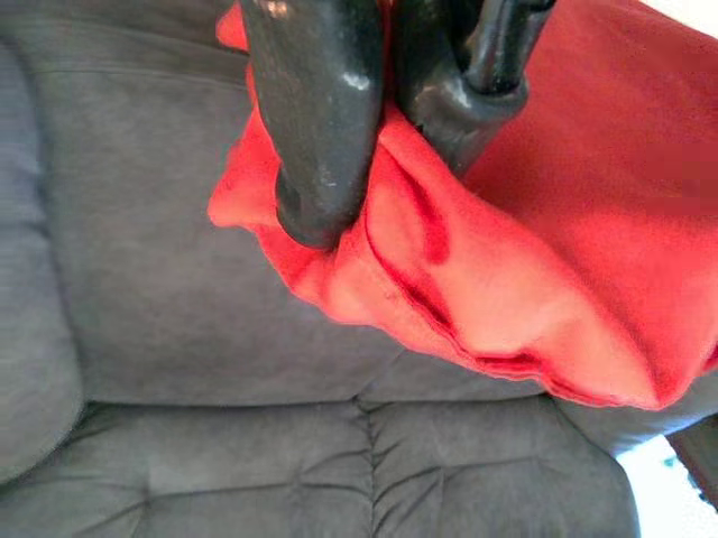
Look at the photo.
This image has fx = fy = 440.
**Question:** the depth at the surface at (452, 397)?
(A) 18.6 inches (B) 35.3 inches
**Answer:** (B)

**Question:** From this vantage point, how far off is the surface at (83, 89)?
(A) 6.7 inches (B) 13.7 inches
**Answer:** (B)

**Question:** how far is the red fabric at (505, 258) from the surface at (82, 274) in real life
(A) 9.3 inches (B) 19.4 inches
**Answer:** (B)

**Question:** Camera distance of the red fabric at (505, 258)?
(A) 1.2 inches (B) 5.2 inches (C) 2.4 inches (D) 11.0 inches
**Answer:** (C)

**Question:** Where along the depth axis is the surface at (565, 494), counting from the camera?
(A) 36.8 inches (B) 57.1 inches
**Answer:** (A)

